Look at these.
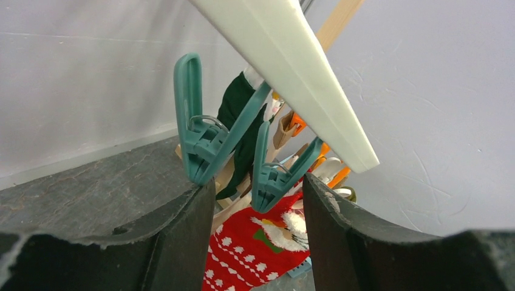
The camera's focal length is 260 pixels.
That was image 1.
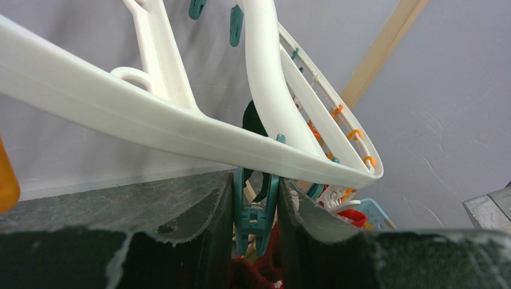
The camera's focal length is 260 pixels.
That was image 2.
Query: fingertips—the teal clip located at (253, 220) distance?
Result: Roughly 2.5 centimetres.
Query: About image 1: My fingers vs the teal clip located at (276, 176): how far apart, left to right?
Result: 1.0 centimetres to the right.
